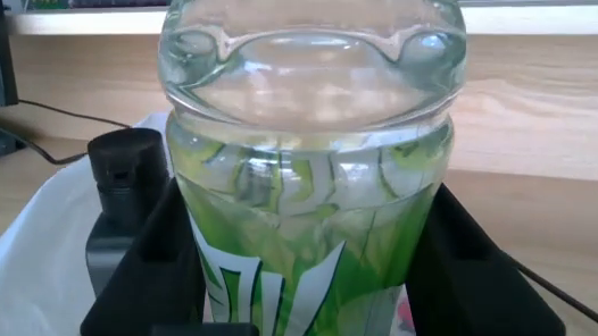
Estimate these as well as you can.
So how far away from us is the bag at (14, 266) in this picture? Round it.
5 in

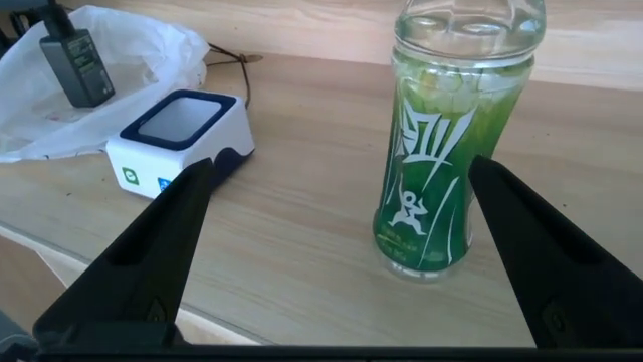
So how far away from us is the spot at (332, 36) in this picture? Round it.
22 in

